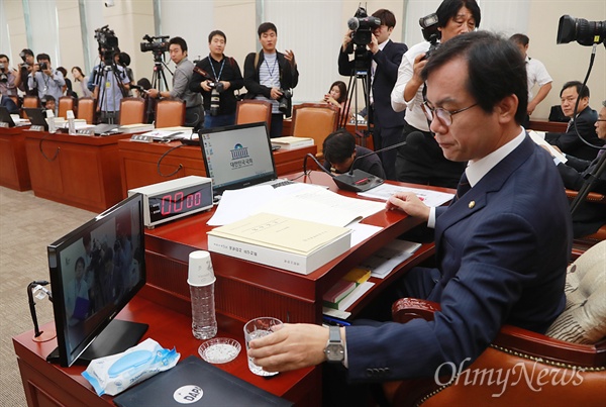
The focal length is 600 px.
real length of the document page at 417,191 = 0.3 meters.
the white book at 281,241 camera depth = 1.4 meters.
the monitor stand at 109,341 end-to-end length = 0.3 meters.
